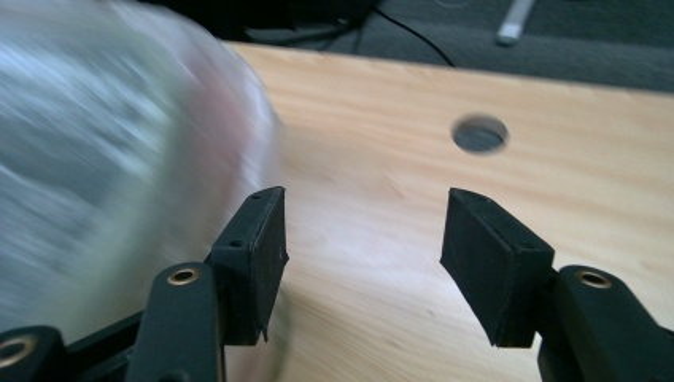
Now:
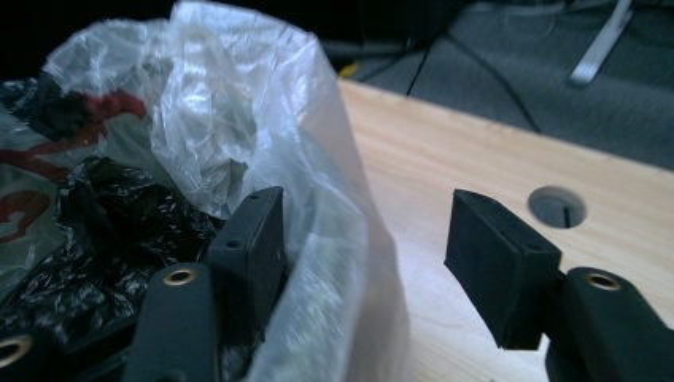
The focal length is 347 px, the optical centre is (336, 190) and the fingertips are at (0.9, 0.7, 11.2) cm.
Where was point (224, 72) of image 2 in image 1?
out of view
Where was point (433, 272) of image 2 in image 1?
[364, 218]
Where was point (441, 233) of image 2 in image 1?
[370, 178]
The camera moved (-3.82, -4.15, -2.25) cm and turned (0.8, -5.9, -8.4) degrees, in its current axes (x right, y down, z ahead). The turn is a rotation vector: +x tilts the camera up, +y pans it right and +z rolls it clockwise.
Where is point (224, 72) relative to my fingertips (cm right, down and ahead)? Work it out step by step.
Same point in image 1: out of view, so can't triangulate
Estimated depth ≈ 17.6 cm
Right of the camera = (x - centre x) · depth / focal length = (224 - 336) · 17.6 / 347 = -5.7 cm
Down from the camera = (y - centre y) · depth / focal length = (72 - 190) · 17.6 / 347 = -6.0 cm
From the fingertips = (right, down, depth) - fingertips = (-5.7, -6.0, 17.6) - (0.9, 0.7, 11.2) = (-6.6, -6.7, 6.4) cm
Would closing now pinch that exact spot? no
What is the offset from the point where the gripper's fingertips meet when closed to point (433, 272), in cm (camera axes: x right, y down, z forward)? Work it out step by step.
Same point in image 1: (364, 218)
Lens distortion: small
Without the rotation = (364, 218) rotated by (-0.8, 5.9, 8.4) degrees = (395, 230)
Parallax in y = 230 - 272 = -42 px
Pixels from centre = 230 - 190 = 40 px
Depth = (focal length · move down - pixels from centre · move ahead) / parallax = (347 · (-4.15) - 40 · (-2.25)) / (-42) = (-1440.05 - (-90)) / (-42) = -1350.05 / (-42) = 32.1 cm
Right of the camera = (x - centre x) · depth / focal length = (433 - 336) · 32.1 / 347 = 9.0 cm
Down from the camera = (y - centre y) · depth / focal length = (272 - 190) · 32.1 / 347 = 7.6 cm
From the fingertips = (right, down, depth) - fingertips = (9.0, 7.6, 32.1) - (0.9, 0.7, 11.2) = (8.1, 6.9, 20.9) cm
Would closing now pinch that exact spot? no
